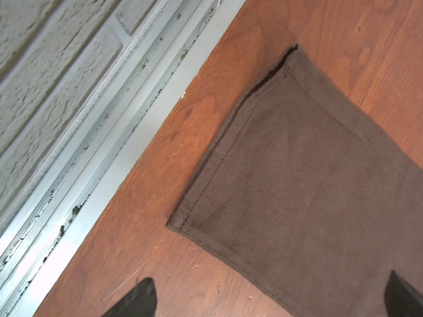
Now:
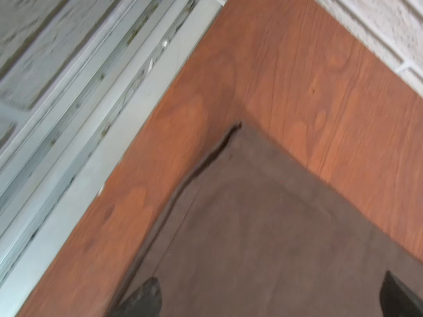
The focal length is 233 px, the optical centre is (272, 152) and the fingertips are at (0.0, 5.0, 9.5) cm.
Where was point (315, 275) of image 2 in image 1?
[351, 191]
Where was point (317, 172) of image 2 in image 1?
[358, 103]
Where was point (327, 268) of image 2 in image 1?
[362, 187]
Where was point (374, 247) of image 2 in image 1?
[408, 178]
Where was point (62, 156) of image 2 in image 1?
[152, 74]
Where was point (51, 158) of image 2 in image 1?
[143, 77]
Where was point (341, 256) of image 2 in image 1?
[376, 180]
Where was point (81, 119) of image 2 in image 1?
[165, 47]
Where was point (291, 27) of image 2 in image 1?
out of view
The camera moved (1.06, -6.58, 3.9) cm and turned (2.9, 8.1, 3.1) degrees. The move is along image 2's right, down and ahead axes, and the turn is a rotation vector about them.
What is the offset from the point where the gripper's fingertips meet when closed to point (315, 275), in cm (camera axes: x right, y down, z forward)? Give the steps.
Match in image 1: (351, 191)
Lens distortion: small, but non-square pixels can throw off triangulation
Depth ≈ 24.1 cm
Right of the camera ≈ 4.4 cm
Down from the camera ≈ 11.9 cm
Offset = (right, down, depth) − fingertips = (4.4, 11.9, 24.1) − (0.0, 5.0, 9.5) = (4.4, 6.9, 14.6) cm
Would the fingertips close on that exact spot? no
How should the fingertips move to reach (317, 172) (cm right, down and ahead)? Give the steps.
Match in image 1: (358, 103)
Lens distortion: small, but non-square pixels can throw off triangulation
Depth ≈ 25.7 cm
Right of the camera = (x − centre x) × depth ÷ focal length = (317 − 272) × 25.7 ÷ 233 = 5.0 cm
Down from the camera = (y − centre y) × depth ÷ focal length = (172 − 152) × 25.7 ÷ 233 = 2.2 cm
Offset = (right, down, depth) − fingertips = (5.0, 2.2, 25.7) − (0.0, 5.0, 9.5) = (5.0, -2.8, 16.2) cm
Would the fingertips close on that exact spot? no
